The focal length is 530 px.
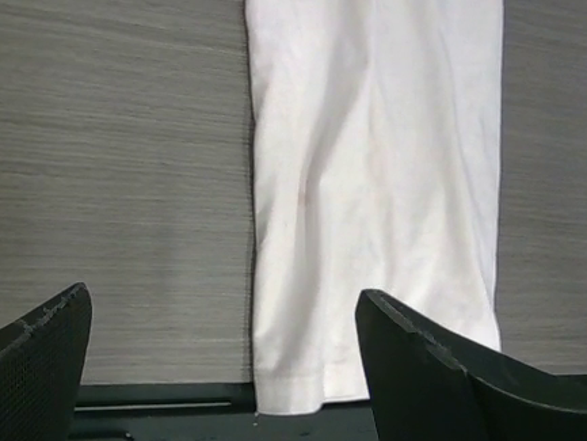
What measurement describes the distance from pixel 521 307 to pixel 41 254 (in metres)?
0.37

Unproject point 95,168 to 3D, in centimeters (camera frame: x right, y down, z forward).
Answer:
(-12.4, -3.2, 32.5)

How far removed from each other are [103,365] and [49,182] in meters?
0.12

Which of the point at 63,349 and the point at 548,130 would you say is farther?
the point at 548,130

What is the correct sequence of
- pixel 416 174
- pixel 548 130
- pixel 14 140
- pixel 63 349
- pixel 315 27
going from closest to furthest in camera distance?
1. pixel 63 349
2. pixel 14 140
3. pixel 315 27
4. pixel 416 174
5. pixel 548 130

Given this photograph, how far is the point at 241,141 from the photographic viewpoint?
0.36 m

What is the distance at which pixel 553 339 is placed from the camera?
459 mm

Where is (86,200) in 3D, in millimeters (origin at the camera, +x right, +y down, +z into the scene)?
(-130, -13, 322)

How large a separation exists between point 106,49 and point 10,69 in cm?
5.9

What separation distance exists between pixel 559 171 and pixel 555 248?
0.06m

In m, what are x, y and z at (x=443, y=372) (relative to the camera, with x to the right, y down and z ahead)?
(0.025, 0.026, 0.092)

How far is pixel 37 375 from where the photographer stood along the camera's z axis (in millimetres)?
100

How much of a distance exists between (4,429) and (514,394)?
3.23 inches

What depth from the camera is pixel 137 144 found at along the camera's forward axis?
0.34 meters

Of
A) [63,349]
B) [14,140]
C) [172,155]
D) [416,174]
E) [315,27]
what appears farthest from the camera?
[416,174]

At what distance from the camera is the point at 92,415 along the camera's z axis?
1.051 ft

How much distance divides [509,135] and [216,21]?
24.9cm

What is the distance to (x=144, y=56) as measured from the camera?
338 mm

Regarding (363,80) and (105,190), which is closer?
(105,190)

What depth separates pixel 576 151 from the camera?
1.548 feet

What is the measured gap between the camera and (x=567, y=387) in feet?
0.29

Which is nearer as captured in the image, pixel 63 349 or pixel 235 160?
pixel 63 349

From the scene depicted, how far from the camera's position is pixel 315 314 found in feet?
1.18
